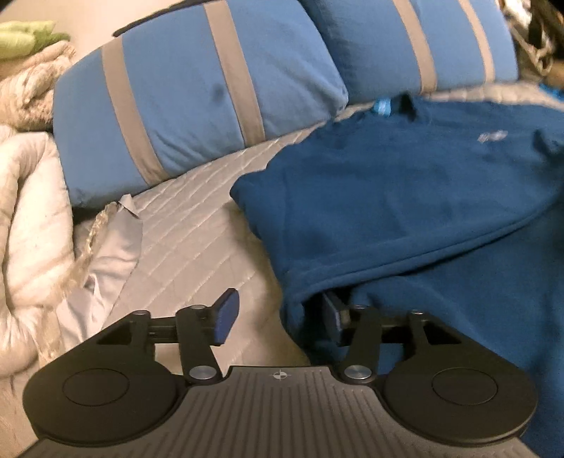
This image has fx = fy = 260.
(1) How far is it from the point at (103, 239) over to the quilted grey bedspread at (183, 225)?
Solution: Estimated: 14.3 centimeters.
(2) Which of the quilted grey bedspread at (183, 225) and the point at (206, 181) is the camera farther from?
Solution: The point at (206, 181) is more distant.
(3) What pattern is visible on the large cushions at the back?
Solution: The cushions have wide vertical stripes or bands in a contrasting shade.
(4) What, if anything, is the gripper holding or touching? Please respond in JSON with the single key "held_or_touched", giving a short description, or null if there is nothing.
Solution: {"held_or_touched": "dark blue fabric"}
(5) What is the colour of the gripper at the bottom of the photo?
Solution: The gripper is black.
